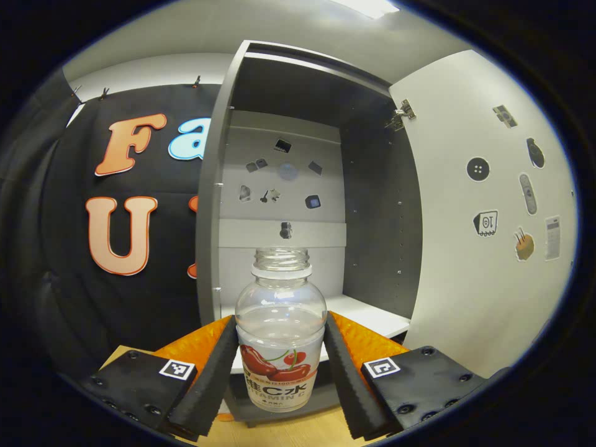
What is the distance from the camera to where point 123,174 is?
485mm

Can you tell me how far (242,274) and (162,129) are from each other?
704mm

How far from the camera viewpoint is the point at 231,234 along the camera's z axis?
0.455 meters

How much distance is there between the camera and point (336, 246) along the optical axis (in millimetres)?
551

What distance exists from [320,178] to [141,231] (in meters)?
0.596

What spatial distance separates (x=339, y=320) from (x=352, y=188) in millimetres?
484

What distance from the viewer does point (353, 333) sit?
0.104 metres

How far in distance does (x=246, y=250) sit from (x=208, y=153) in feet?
1.099

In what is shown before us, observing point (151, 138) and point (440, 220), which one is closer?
point (440, 220)

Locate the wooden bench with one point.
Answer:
[292, 434]

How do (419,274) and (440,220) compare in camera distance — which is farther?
(419,274)

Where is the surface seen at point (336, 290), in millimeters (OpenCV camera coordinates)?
(118, 224, 547)

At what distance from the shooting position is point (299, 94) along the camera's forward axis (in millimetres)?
395

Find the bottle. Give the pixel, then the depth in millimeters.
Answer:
(280, 335), 99 millimeters

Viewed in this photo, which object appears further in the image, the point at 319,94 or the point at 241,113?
the point at 241,113

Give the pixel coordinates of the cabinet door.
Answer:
(491, 217)

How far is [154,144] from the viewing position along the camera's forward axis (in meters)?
0.549

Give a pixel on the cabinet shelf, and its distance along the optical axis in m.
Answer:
[373, 316], 0.366 m

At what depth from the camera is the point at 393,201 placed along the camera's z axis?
410 millimetres

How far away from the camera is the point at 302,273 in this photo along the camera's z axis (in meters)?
0.114

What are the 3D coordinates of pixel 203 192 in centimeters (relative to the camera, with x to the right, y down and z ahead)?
(-8.5, -3.3, 16.5)
